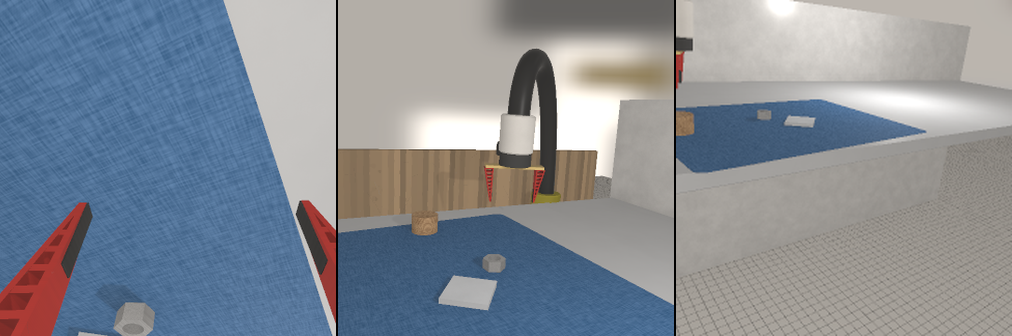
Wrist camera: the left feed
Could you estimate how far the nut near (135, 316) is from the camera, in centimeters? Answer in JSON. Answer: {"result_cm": 26.9}
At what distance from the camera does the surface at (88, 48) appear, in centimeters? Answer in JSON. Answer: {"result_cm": 15.1}
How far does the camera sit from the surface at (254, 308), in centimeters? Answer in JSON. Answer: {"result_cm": 27.5}
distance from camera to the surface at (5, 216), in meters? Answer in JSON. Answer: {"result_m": 0.225}
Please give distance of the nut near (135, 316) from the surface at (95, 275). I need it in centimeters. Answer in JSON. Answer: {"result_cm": 5.4}
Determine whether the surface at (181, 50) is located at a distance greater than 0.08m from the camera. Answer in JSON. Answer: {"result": true}
